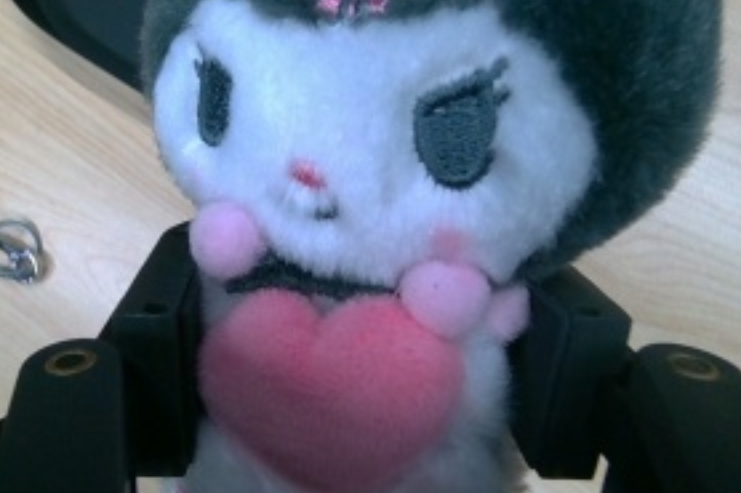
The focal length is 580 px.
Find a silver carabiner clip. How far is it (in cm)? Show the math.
Pixel: (6, 254)
Opposite edges: (3, 219), (3, 275)
Apparent span = 275 - 219 = 56 px
True span: about 3.1 cm
Distance = focal length * true span / apparent span = 580 * 3.1 / 56 = 32.1 cm
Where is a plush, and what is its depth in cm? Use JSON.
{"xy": [433, 83], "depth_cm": 6.4}
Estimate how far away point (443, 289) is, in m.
0.072
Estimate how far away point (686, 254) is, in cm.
25.9
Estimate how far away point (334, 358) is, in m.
0.073
